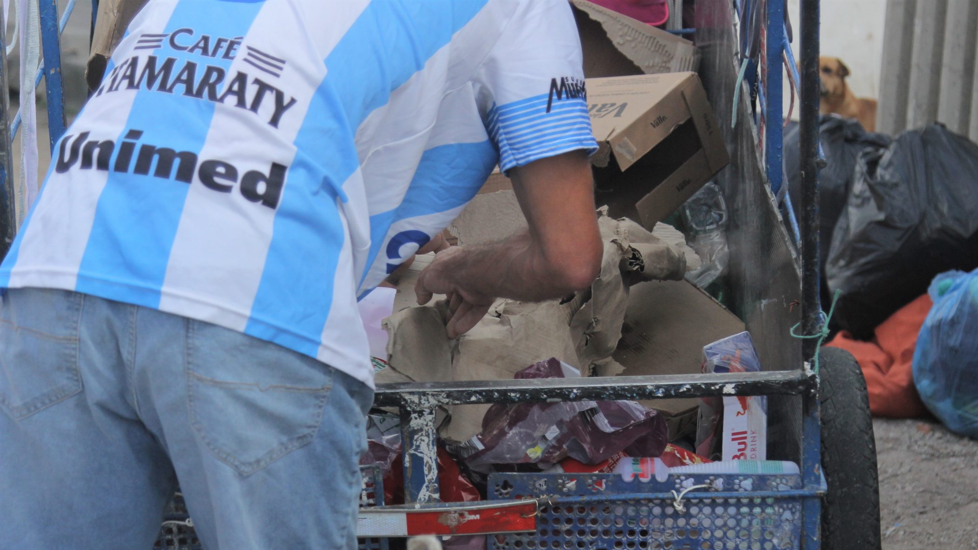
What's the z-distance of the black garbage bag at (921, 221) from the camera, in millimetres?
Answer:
3965 millimetres.
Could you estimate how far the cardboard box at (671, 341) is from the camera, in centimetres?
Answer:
264.6 centimetres.
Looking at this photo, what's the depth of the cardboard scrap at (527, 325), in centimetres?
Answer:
245.1 centimetres.
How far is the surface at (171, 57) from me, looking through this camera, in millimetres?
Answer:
1787 millimetres.
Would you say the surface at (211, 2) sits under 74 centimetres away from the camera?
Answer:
No.
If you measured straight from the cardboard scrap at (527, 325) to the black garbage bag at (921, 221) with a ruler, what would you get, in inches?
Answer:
69.4 inches.
